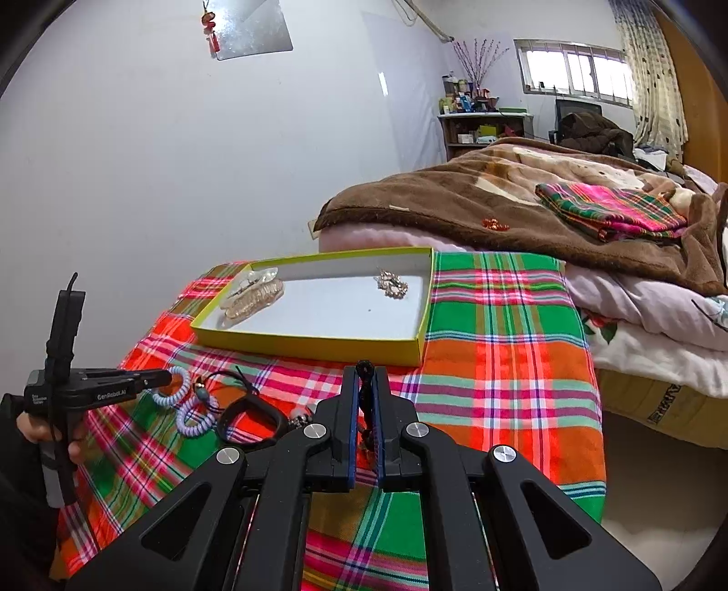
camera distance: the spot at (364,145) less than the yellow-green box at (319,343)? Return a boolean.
false
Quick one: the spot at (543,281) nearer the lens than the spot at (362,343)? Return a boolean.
false
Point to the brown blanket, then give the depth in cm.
(478,200), 54.0 cm
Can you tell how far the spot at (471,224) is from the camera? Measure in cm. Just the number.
46.5
